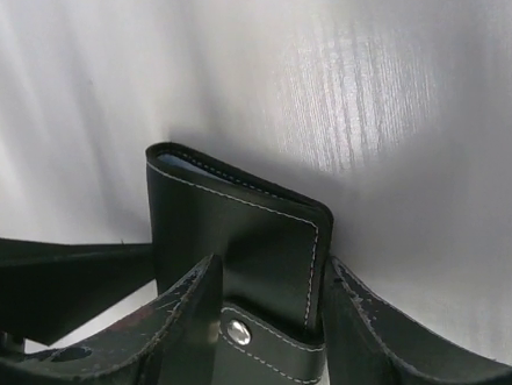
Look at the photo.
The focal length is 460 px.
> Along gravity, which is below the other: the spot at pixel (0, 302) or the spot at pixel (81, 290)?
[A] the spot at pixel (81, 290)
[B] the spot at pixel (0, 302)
[A]
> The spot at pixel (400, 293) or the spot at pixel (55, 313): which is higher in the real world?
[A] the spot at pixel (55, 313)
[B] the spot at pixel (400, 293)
[A]
